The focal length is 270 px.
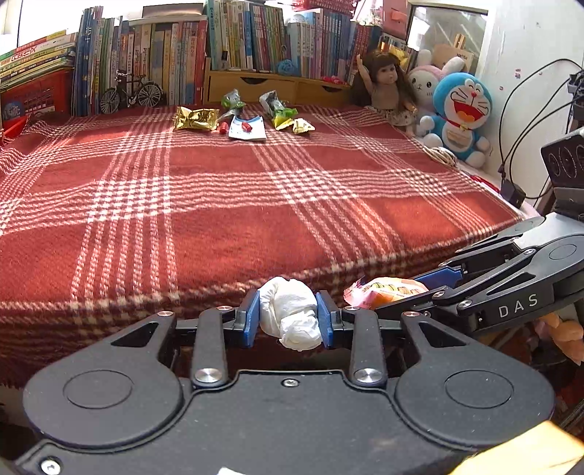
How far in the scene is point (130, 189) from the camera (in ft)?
0.821

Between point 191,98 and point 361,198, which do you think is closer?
point 361,198

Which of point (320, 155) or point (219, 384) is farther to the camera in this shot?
point (320, 155)

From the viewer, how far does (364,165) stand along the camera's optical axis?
399 mm

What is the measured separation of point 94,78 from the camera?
0.455 meters

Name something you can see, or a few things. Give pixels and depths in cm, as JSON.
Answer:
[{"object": "model bicycle", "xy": [131, 91], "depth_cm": 53.2}, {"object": "desk", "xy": [204, 205], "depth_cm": 24.9}, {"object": "doll", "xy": [387, 84], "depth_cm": 65.7}, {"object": "yellow wrapper", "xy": [303, 126], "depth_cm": 45.9}, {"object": "crumpled gold foil wrapper", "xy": [194, 119], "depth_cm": 40.0}]

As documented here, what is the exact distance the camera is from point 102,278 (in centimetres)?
15.9

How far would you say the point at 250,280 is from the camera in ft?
0.632

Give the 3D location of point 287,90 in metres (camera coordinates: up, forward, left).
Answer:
(0.380, 0.677, 0.006)

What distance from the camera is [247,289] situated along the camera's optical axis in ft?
0.621

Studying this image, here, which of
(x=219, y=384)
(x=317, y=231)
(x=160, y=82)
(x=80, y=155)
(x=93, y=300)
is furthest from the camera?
(x=160, y=82)

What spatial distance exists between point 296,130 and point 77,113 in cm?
54.9

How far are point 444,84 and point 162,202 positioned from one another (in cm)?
67.4

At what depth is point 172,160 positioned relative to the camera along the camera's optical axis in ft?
1.026

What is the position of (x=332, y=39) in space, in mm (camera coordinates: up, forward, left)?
(563, 657, -126)

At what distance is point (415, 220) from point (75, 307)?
336mm

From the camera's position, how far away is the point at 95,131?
0.372 meters

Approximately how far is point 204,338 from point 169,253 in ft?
0.448
